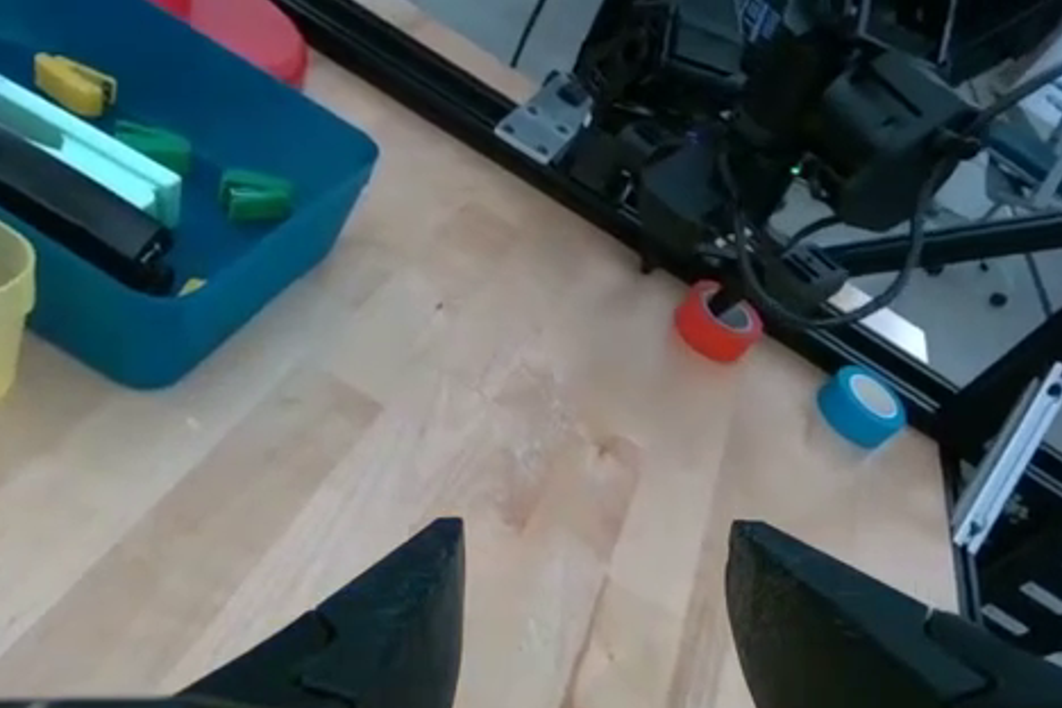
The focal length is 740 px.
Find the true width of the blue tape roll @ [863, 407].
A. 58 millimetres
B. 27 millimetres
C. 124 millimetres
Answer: A
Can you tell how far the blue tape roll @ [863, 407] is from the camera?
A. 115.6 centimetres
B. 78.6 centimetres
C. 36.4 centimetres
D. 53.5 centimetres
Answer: D
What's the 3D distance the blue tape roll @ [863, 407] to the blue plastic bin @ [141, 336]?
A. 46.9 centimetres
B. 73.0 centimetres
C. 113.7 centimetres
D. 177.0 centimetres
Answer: A
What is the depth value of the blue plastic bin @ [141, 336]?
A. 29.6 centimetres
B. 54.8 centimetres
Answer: A
